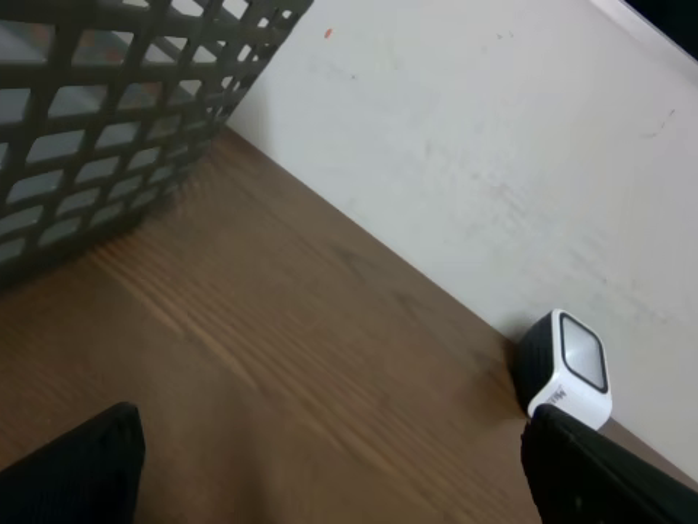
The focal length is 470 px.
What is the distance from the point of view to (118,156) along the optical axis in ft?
0.75

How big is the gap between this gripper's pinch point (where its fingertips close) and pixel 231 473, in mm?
193

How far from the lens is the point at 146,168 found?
10.61 inches

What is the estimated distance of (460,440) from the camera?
1.360 feet

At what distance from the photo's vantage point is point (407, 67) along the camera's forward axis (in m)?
0.55

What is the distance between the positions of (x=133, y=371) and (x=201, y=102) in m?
0.16

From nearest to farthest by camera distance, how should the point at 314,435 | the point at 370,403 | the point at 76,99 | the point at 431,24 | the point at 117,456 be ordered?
the point at 117,456 → the point at 76,99 → the point at 314,435 → the point at 370,403 → the point at 431,24

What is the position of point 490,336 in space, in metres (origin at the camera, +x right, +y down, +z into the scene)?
(0.184, 0.098, 0.623)

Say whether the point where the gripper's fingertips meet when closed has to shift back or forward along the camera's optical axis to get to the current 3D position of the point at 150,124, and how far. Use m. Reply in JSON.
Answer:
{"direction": "forward", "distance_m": 0.136}

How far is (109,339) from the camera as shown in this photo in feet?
0.89

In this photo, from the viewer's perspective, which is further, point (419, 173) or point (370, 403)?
point (419, 173)

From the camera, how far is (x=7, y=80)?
0.14 meters

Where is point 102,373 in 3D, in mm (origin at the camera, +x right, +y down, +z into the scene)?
(-137, 62, 255)

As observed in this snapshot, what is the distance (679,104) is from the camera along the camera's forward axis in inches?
20.19

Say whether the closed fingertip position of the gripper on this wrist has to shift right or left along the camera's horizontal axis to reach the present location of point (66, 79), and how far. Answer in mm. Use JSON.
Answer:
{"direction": "left", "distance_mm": 91}

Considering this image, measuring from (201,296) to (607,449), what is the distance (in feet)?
1.02

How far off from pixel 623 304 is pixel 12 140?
0.66 meters

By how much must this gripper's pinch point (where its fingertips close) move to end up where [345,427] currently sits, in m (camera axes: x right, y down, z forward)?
(0.002, 0.085, 0.244)

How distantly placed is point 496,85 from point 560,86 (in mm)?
68

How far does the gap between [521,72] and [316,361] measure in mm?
394

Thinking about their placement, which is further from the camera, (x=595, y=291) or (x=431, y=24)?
(x=595, y=291)

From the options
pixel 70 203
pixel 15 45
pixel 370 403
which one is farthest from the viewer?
pixel 370 403

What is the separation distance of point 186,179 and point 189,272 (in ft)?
0.45

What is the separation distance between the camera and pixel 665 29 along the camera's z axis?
519 mm

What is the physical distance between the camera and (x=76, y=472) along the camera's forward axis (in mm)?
71

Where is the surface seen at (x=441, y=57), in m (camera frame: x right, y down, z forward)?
(0.104, -0.232, 0.539)

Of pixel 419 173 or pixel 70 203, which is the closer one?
pixel 70 203
